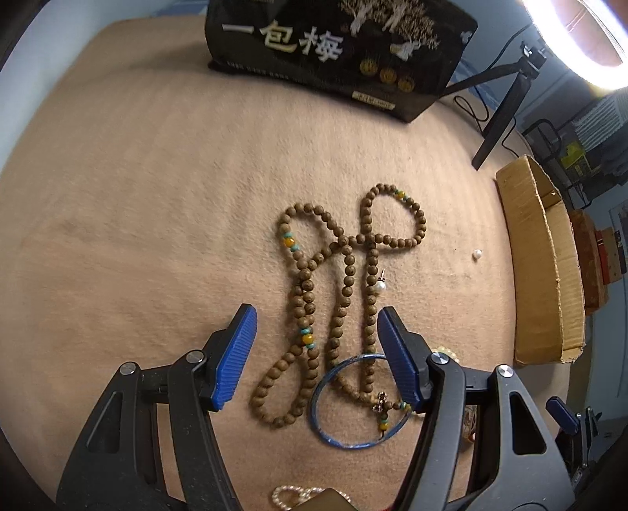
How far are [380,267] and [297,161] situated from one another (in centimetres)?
9.6

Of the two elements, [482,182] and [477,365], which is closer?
[477,365]

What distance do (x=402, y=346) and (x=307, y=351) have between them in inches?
2.30

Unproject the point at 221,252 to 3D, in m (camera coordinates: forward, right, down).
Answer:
(0.133, -0.054, 0.003)

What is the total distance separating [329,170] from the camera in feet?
0.57

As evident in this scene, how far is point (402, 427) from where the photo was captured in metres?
0.13

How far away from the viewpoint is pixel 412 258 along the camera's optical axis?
171mm

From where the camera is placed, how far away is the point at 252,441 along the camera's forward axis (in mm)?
103

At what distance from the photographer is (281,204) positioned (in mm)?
154

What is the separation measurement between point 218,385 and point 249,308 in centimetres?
5.0

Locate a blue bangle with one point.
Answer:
(359, 400)

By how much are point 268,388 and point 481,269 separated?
0.689ft

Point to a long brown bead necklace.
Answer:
(349, 271)

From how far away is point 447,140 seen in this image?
24.8 centimetres

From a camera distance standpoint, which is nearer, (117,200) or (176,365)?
(176,365)

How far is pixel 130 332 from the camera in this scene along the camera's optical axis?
10.2cm

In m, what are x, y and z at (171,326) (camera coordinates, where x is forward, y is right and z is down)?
(0.112, -0.079, 0.043)

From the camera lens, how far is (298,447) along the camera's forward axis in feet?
0.36

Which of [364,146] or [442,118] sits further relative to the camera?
[442,118]
